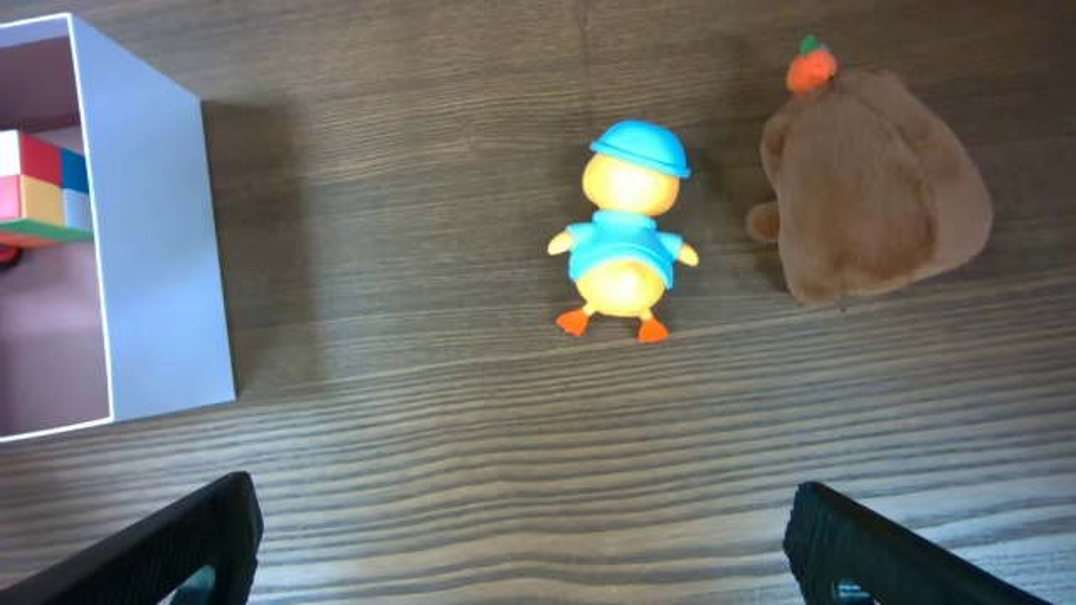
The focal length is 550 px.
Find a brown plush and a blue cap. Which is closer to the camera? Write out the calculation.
Brown plush: pixel (876, 220), depth: about 24.0 cm
Blue cap: pixel (636, 142), depth: about 27.4 cm
Compare the depths: 24.0 < 27.4
Closer to the camera: brown plush
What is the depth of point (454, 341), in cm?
32.0
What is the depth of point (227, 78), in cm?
33.9
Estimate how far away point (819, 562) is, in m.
0.085
